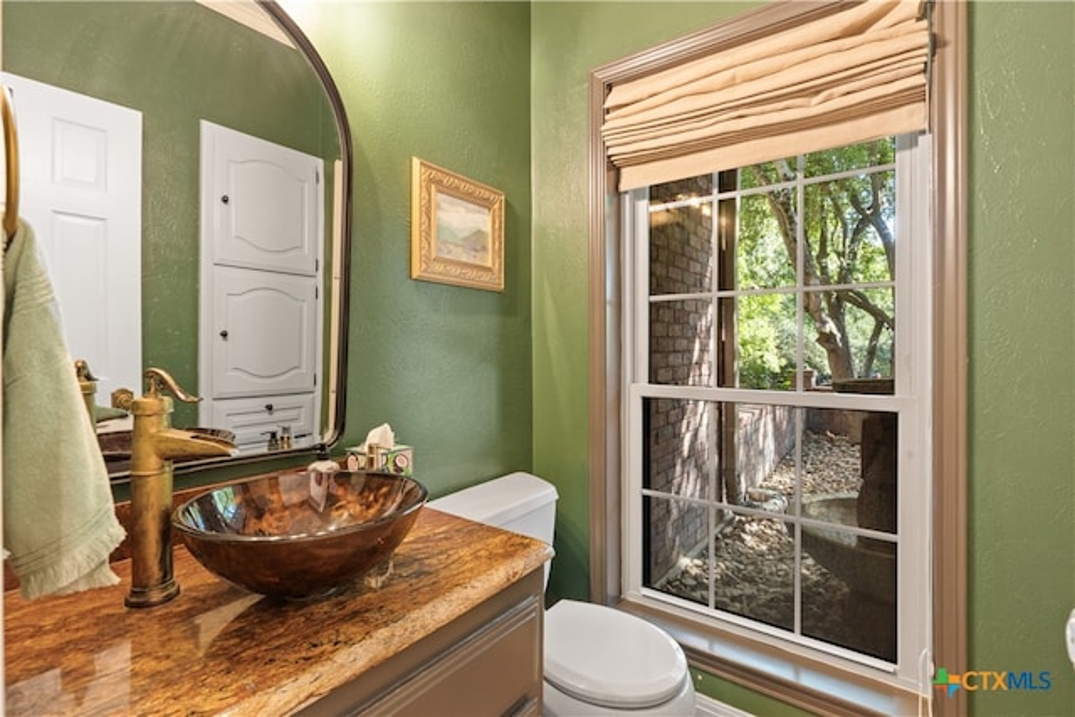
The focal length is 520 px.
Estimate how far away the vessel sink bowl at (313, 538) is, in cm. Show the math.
Edge pixels: (172, 522), (419, 515)
Real size ≈ 37.8 cm
Apparent size = √((419 − 172)² + (522 − 515)²) = 247 px
Depth = focal length × real size ÷ apparent size = 520 × 37.8 ÷ 247 = 79.6 cm
